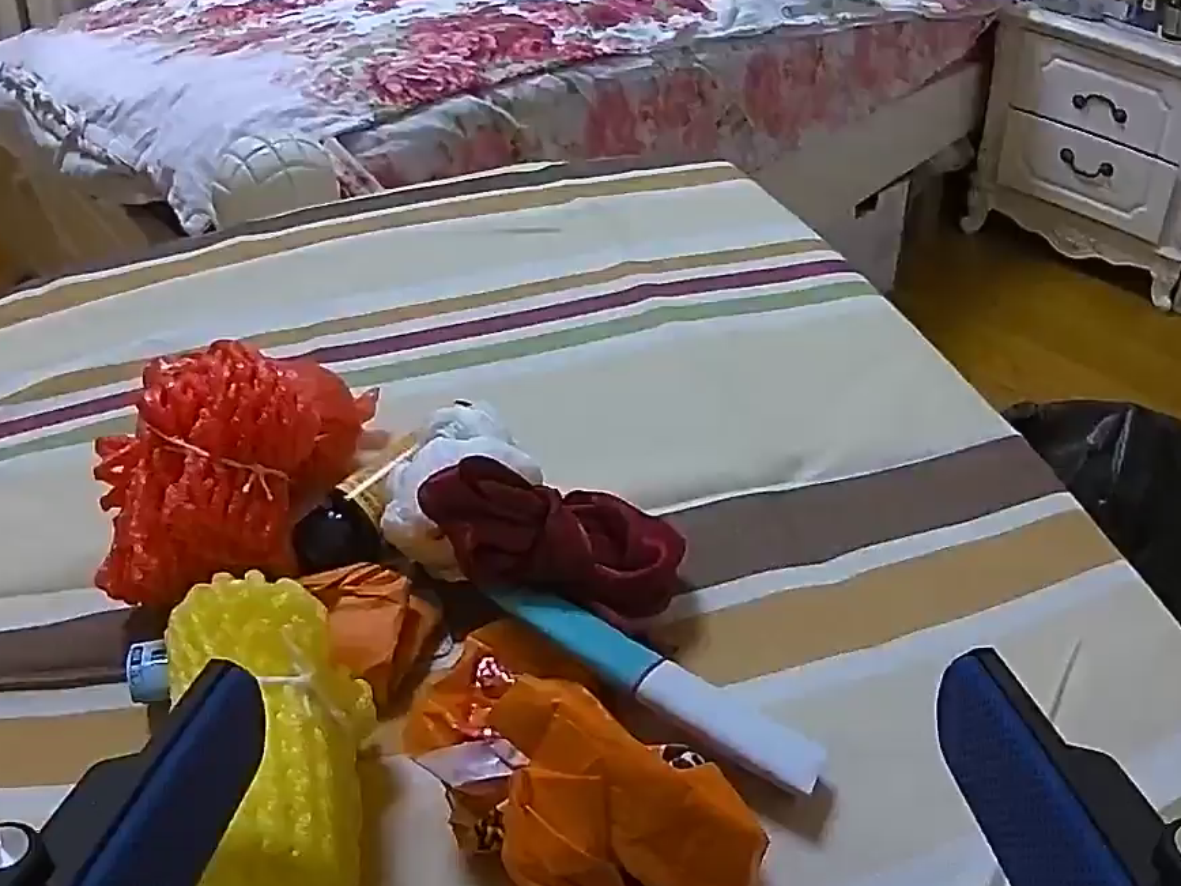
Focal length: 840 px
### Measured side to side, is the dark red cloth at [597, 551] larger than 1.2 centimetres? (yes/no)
yes

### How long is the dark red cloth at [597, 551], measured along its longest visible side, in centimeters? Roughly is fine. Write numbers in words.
seven centimetres

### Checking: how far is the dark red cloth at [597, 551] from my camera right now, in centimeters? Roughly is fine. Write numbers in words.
twenty-one centimetres

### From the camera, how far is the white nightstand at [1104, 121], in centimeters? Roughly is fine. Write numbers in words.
one hundred forty-three centimetres

